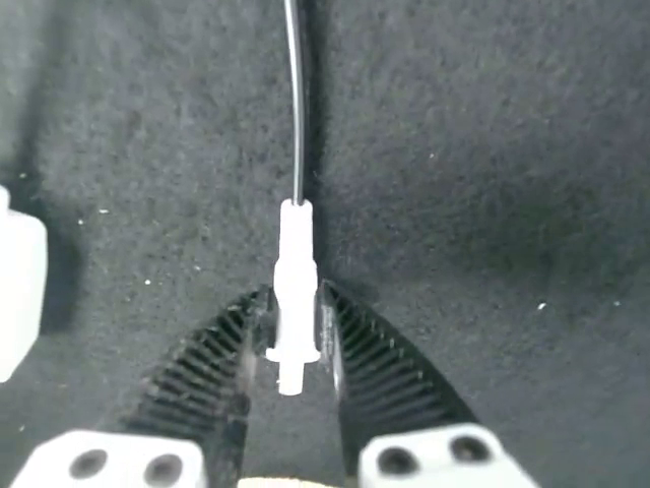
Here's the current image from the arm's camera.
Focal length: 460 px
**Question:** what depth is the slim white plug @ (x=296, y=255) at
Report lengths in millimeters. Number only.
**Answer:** 117

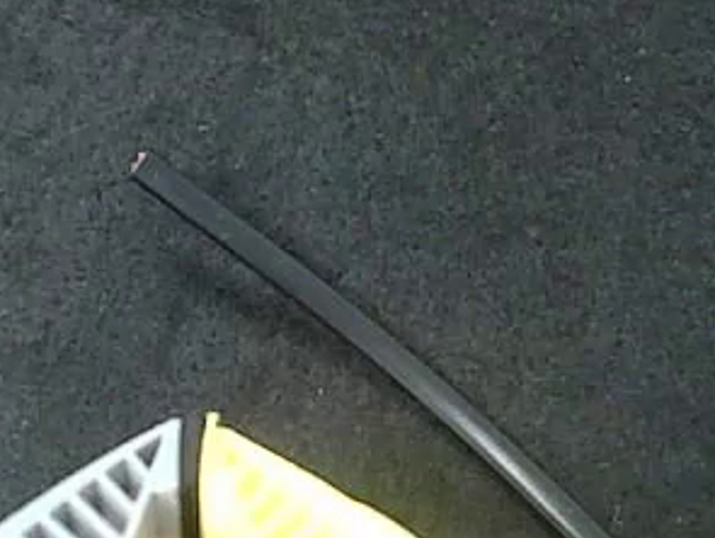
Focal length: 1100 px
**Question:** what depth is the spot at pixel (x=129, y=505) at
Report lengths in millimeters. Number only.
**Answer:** 112

